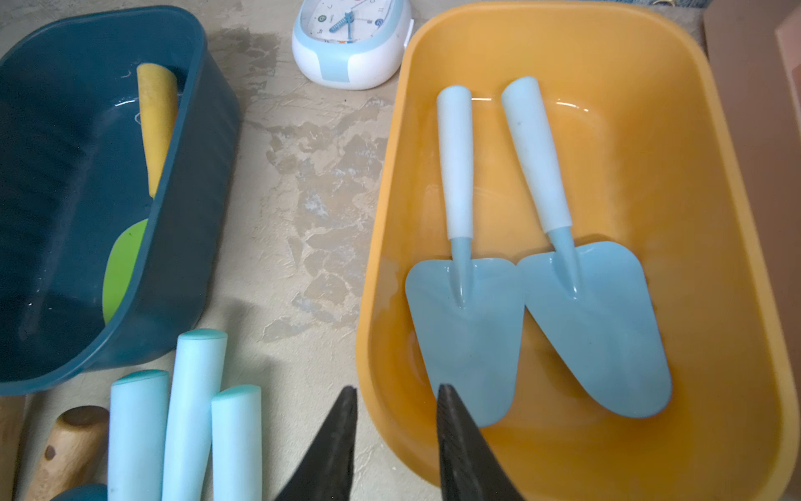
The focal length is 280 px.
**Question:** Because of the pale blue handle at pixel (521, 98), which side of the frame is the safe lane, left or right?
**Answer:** left

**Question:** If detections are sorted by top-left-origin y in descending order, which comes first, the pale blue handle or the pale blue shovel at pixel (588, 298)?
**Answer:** the pale blue shovel

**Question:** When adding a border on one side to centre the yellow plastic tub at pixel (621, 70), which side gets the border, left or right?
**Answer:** right

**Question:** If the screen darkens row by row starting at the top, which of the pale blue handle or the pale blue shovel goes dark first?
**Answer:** the pale blue handle

